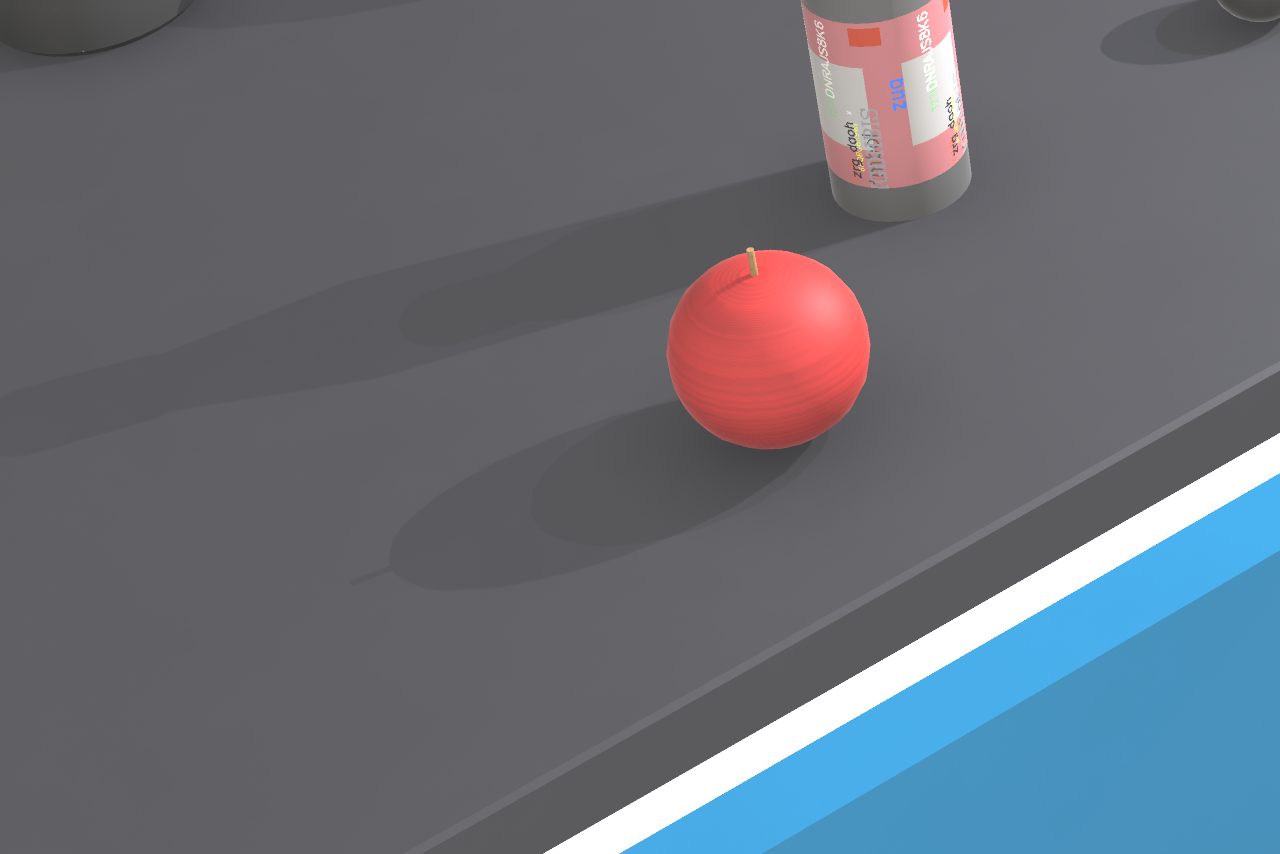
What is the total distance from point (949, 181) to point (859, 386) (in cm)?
13.8

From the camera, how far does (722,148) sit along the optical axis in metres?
1.331

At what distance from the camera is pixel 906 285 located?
1.242m

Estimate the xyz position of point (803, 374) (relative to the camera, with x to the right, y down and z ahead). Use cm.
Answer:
(5.4, -1.7, 114.2)

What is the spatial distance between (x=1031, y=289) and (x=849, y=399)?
104mm

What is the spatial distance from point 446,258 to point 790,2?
7.86 inches

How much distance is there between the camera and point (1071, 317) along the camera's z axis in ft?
3.974

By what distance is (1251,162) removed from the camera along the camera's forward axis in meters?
1.266

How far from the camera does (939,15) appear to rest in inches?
48.59

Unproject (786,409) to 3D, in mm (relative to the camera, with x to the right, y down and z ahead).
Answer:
(48, -6, 1146)

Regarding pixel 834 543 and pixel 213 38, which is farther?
pixel 213 38

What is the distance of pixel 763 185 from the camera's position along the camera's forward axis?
4.288 feet

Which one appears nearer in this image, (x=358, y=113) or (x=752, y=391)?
(x=752, y=391)

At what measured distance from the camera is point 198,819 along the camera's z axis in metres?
1.085

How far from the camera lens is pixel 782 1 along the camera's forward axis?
1.408m

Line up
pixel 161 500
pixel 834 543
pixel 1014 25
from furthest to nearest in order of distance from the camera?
1. pixel 1014 25
2. pixel 161 500
3. pixel 834 543

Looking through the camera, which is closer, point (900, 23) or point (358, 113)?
point (900, 23)

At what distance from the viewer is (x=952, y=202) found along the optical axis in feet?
4.189

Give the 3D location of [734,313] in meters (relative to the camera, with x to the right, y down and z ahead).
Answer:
(0.031, -0.037, 1.145)

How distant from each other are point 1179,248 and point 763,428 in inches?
7.14

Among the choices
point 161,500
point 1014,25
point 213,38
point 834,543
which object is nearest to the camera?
point 834,543

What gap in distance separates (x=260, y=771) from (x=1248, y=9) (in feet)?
1.618

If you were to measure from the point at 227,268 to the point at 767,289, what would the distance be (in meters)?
0.266
